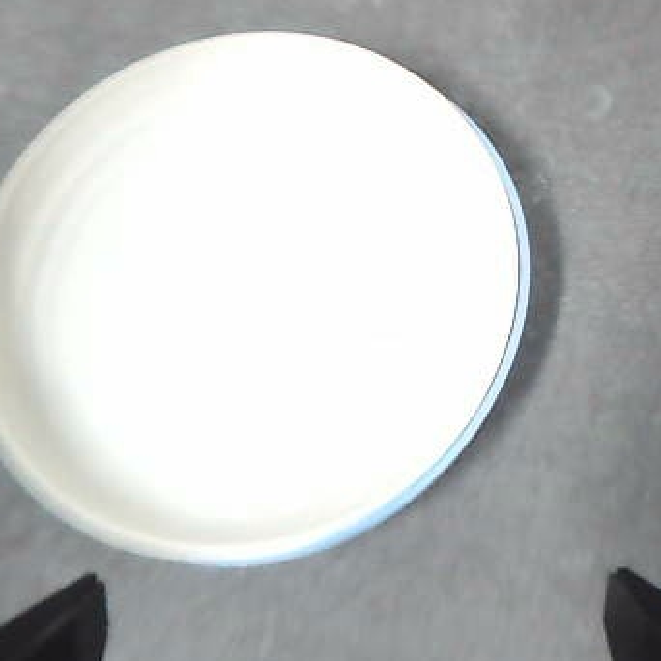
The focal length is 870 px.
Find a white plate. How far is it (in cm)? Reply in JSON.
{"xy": [244, 300], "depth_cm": 34.5}
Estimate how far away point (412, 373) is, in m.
0.318
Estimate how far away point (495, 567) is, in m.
0.295
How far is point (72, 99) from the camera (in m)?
0.402
